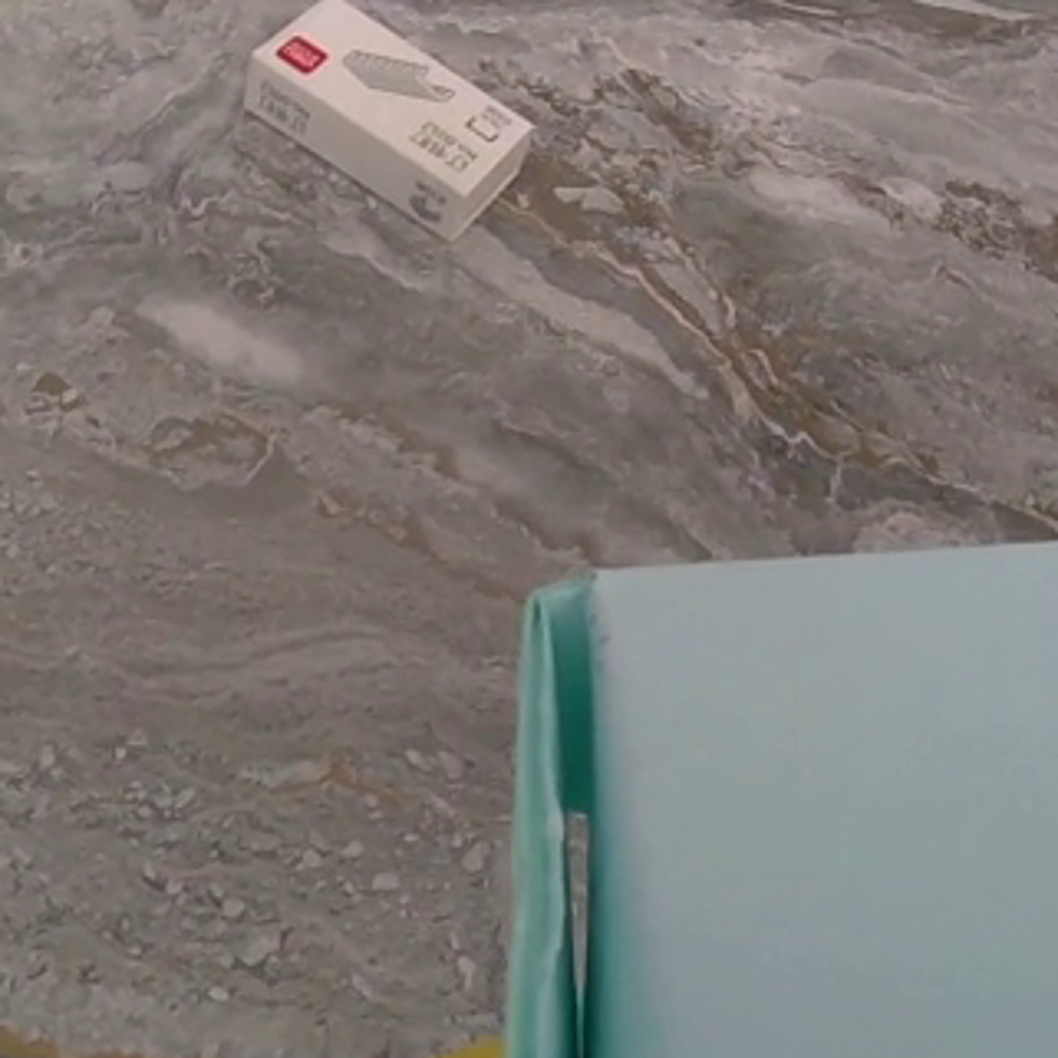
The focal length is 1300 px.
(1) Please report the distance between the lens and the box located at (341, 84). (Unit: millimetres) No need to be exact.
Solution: 272
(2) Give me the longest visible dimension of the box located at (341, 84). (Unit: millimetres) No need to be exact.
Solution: 56
